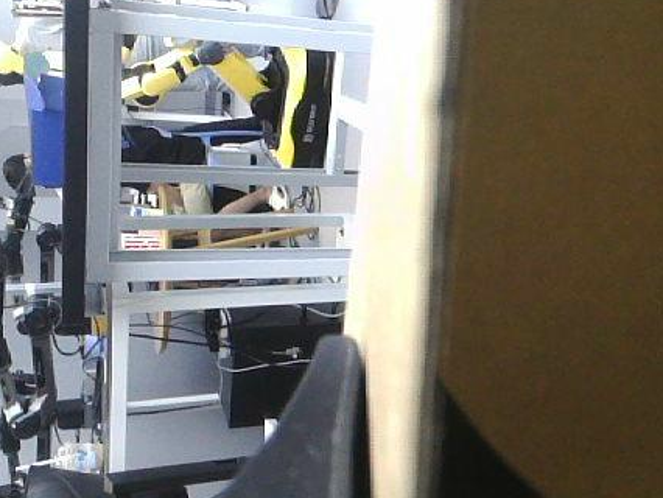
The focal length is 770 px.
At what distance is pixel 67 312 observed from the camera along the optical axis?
6.261 feet

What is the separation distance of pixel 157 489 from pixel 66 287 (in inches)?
20.44

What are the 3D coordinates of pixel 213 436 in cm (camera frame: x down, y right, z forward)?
(74.1, -46.4, 316.3)

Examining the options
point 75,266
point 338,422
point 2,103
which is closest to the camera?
point 338,422

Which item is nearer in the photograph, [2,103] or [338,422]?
[338,422]

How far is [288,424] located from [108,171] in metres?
1.861

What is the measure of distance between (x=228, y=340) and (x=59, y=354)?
50.9 centimetres

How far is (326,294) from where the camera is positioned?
233.2cm

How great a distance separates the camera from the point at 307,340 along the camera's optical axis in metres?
2.565

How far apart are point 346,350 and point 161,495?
1887mm

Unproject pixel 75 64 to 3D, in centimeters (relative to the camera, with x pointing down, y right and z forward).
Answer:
(-41.5, -57.3, 173.3)

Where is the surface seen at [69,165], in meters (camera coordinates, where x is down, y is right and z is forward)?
(-0.194, -0.603, 1.800)

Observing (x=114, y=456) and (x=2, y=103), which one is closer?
(x=114, y=456)

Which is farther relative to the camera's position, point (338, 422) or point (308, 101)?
point (308, 101)

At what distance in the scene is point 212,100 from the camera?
4404 mm

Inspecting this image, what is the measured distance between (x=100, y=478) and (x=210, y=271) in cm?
55.3

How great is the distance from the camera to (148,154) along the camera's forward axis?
160.81 inches

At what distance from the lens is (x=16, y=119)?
6314 mm

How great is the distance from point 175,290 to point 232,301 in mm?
174

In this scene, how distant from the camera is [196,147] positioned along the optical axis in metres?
4.274

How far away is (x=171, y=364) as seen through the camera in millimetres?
3652

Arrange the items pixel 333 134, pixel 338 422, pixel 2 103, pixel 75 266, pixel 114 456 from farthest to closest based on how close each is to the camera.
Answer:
pixel 2 103 > pixel 333 134 > pixel 114 456 > pixel 75 266 > pixel 338 422

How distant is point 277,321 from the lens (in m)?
2.554
